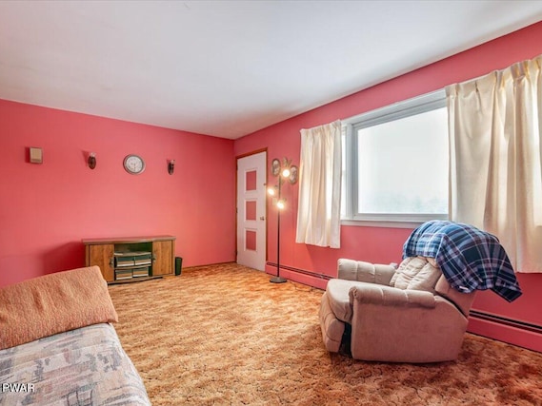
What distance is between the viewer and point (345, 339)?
2277mm

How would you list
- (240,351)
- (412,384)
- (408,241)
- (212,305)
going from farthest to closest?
1. (212,305)
2. (408,241)
3. (240,351)
4. (412,384)

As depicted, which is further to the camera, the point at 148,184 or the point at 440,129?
the point at 148,184

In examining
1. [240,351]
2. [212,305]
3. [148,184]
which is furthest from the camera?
[148,184]

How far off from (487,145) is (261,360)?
2.47m

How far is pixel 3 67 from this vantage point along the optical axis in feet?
9.26

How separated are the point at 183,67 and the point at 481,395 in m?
3.43

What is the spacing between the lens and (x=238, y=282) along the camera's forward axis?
4080 millimetres

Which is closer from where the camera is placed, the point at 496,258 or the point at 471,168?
the point at 496,258

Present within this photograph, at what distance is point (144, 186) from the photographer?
184 inches

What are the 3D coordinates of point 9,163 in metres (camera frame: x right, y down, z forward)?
(-3.41, -0.52, 3.65)

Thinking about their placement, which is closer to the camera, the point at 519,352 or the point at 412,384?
the point at 412,384

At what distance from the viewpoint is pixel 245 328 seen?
252 centimetres

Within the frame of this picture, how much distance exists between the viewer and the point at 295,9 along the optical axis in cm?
201

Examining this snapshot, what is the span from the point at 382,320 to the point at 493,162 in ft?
5.18

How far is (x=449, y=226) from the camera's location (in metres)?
2.15

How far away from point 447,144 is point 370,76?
41.4 inches

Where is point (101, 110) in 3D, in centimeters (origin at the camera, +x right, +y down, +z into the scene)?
(-244, -133, 405)

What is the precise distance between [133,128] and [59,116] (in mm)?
972

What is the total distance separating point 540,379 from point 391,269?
1108 mm

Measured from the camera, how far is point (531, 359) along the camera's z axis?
6.65ft

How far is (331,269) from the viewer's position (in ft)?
12.2

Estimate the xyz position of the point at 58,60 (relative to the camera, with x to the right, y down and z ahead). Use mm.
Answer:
(-2019, -1357, 2675)
